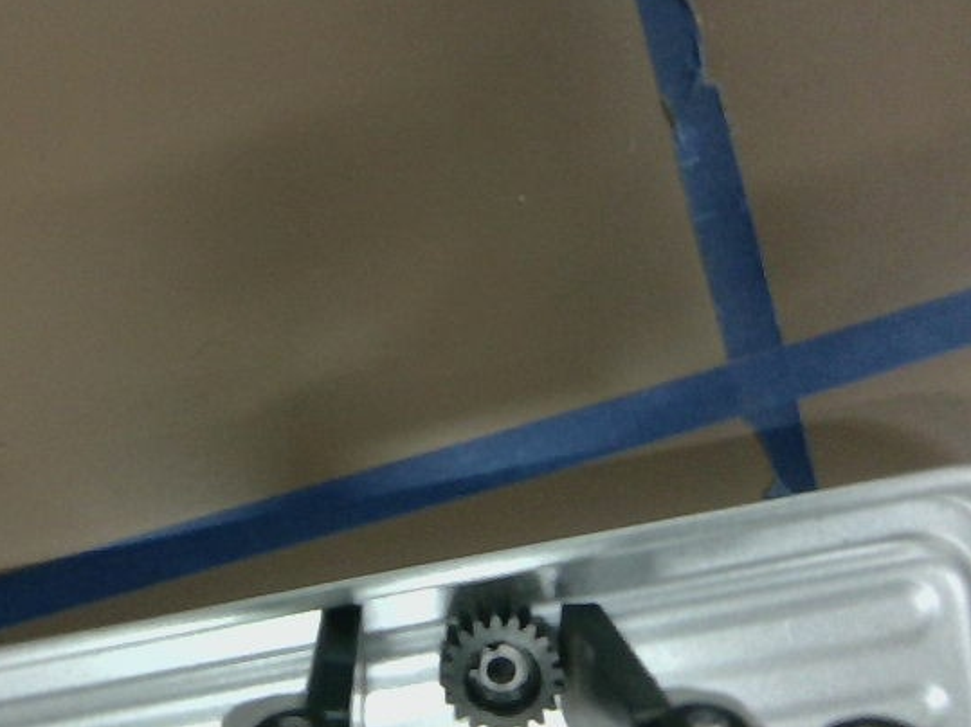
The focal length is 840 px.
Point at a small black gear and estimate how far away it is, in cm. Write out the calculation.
Pixel: (501, 677)
Edges: (446, 689), (558, 661)
Size in the image = sqrt((558 - 446)^2 + (689 - 661)^2) = 115 px
Actual size: about 2.0 cm
Distance from the camera = focal length * actual size / size in the image = 840 * 2.0 / 115 = 14.6 cm
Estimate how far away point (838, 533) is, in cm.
15.0
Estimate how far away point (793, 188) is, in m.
0.145
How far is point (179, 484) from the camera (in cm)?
15.4
